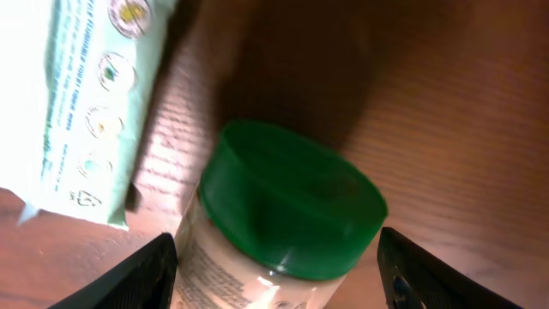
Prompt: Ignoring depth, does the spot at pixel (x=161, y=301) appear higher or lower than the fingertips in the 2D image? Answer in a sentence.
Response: In the 2D image, the spot at pixel (x=161, y=301) appears lower than the fingertips.

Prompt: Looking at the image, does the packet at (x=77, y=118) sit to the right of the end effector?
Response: no

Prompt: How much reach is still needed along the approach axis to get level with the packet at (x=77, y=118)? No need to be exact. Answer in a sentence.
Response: Depth-wise, along the approach, the packet at (x=77, y=118) lies in front of the fingers by 2 centimeters.

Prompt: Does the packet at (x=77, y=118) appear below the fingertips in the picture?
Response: No.

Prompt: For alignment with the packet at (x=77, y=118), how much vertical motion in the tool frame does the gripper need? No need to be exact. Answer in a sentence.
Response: The gripper's vertical error to the packet at (x=77, y=118), expressed in its own frame, is 4 centimeters up.

